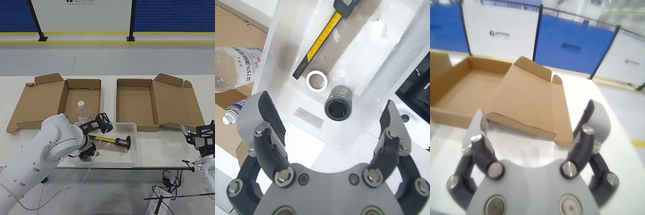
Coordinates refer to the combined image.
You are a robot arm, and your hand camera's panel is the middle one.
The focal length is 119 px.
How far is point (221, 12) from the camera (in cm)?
25.8
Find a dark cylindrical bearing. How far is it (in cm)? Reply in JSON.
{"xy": [338, 105], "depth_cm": 21.8}
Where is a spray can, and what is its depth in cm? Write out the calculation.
Pixel: (234, 110)
Opposite edges: (226, 125), (238, 101)
Apparent span = √((238 - 226)² + (125 - 101)²) = 27 px
Actual span ≈ 5.1 cm
Depth = focal length · actual span / apparent span = 119 · 5.1 / 27 = 22.5 cm
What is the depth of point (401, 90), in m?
0.71
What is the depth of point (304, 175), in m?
0.06
